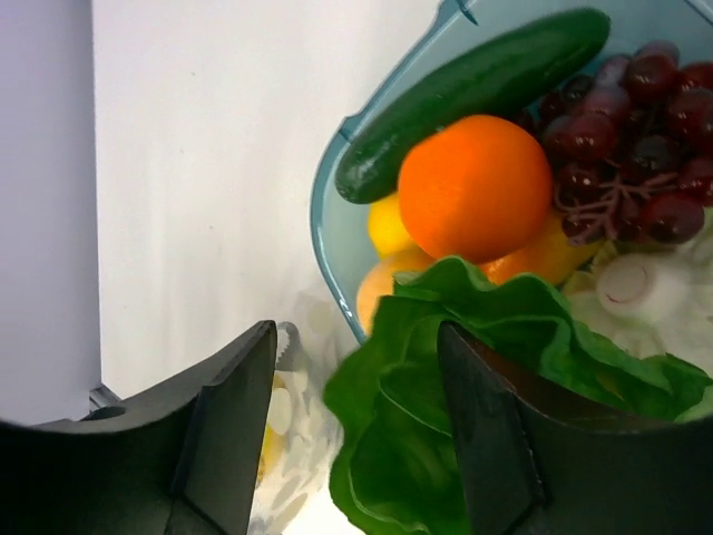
Shifting the gripper to the camera's right: is that moving closer to the round orange toy fruit at (x=474, y=181)?
Yes.
Suppose the wrist-camera picture is spun 180 degrees. Of the cucumber or the round orange toy fruit at (x=474, y=181), which ends up closer to the image's bottom?
The cucumber.
